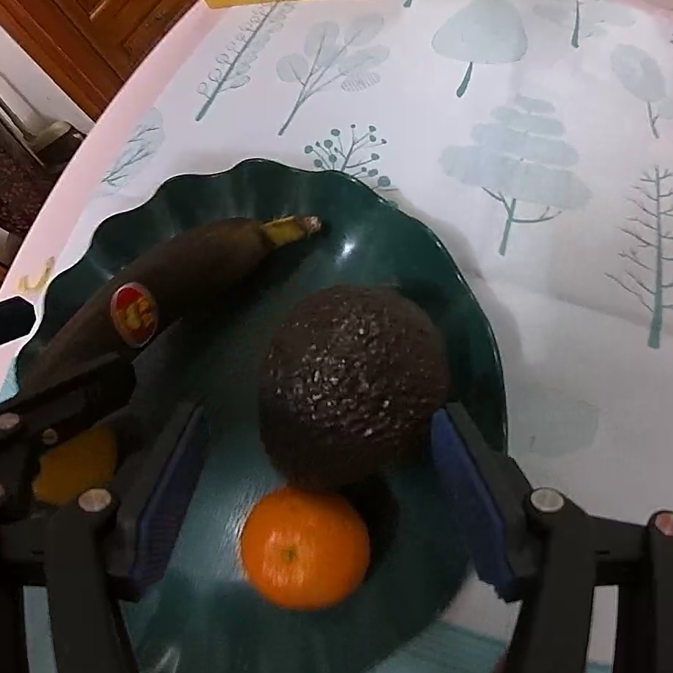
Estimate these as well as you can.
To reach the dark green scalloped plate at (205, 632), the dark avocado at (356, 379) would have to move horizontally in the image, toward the left.
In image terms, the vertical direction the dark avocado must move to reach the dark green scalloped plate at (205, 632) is down.
